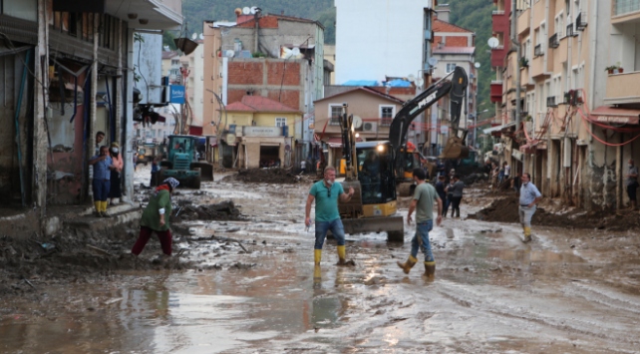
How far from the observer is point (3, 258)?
12.8 meters

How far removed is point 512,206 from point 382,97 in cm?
4147

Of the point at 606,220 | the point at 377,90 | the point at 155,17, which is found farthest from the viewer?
the point at 377,90

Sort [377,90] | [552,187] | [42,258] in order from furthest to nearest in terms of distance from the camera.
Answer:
[377,90]
[552,187]
[42,258]

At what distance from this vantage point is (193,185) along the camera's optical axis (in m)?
45.8

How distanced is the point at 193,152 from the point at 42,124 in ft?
122

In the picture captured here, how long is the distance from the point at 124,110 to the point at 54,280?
1075 cm

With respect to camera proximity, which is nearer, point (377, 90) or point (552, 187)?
point (552, 187)

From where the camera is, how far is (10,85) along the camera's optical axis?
15.6 metres

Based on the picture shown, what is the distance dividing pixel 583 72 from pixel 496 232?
30.9ft

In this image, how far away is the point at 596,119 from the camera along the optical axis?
1091 inches

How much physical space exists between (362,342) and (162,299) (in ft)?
10.6

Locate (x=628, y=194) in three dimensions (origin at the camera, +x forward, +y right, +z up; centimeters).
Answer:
(2877, 929, -54)

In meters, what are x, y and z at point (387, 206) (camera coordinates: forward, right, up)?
(20.89, 1.47, -0.65)

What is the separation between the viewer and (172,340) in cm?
892

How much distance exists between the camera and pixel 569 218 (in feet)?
89.1

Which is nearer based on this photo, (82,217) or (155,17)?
(82,217)

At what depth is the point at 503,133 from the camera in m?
53.8

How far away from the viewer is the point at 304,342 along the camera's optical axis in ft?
29.3

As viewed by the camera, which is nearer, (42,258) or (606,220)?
(42,258)

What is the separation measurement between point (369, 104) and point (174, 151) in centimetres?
2417

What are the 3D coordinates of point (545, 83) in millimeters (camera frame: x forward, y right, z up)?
(41281, 9754, 4048)

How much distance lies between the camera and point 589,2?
29.8 m
